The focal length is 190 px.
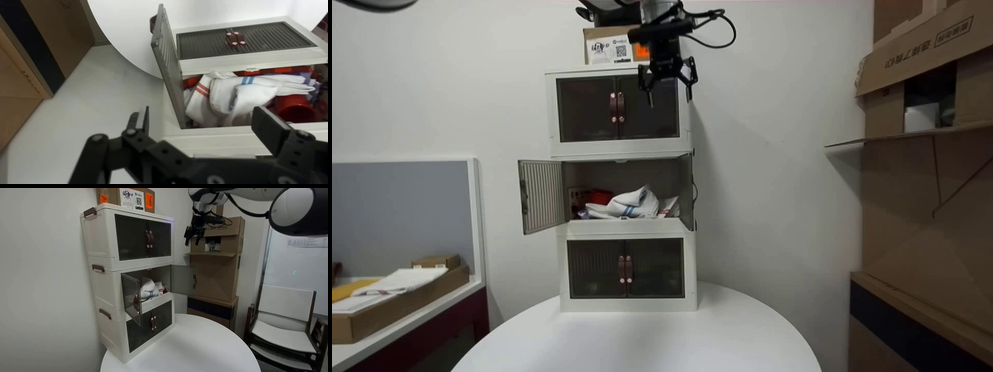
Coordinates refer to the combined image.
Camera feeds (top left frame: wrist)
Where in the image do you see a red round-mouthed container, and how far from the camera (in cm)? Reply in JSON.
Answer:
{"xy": [292, 101], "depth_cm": 49.4}

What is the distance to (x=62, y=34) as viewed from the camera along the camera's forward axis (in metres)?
1.149

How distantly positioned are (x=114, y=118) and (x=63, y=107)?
1.015ft

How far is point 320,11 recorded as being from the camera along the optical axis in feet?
2.294

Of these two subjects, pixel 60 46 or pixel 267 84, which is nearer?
pixel 267 84

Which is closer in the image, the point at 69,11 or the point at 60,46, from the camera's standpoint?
the point at 60,46

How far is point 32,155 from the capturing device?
74.7 cm

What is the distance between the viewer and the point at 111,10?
72.9 cm

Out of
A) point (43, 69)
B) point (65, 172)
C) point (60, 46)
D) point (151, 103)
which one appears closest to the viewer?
point (65, 172)

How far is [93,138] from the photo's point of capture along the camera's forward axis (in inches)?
4.14

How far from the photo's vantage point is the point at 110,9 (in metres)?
0.727

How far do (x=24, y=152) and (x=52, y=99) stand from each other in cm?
31.9

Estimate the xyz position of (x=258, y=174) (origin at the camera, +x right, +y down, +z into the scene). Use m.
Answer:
(0.043, 0.038, 0.085)

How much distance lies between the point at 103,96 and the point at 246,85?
2.337ft

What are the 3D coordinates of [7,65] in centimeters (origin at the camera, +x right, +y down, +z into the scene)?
(-66.6, -11.2, 80.4)

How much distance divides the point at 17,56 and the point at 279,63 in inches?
38.91

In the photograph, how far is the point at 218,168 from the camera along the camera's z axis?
0.089 m

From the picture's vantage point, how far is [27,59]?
855 mm
